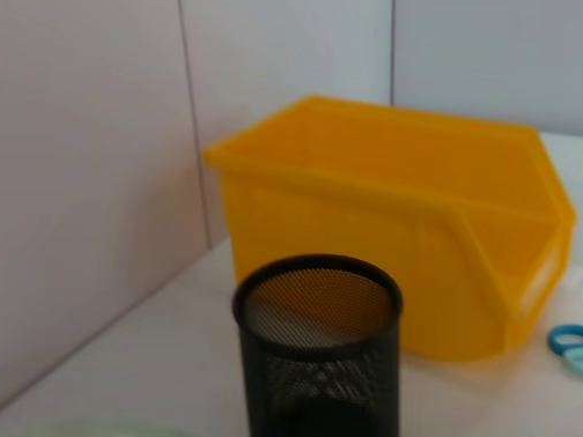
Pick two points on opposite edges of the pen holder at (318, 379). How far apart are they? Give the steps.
Physical span: about 7.5 cm
Opposite edges: (242, 363), (398, 363)
Span in the image = 398 - 242 = 156 px
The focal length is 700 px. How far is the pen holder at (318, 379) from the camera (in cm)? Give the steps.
Distance = focal length * physical span / span in the image = 700 * 7.5 / 156 = 33.7 cm
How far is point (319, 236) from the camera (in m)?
0.458
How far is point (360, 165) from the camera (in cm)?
56.3
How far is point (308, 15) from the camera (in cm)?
68.4
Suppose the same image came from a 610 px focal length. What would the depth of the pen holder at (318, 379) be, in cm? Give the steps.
Distance = focal length * physical span / span in the image = 610 * 7.5 / 156 = 29.3 cm
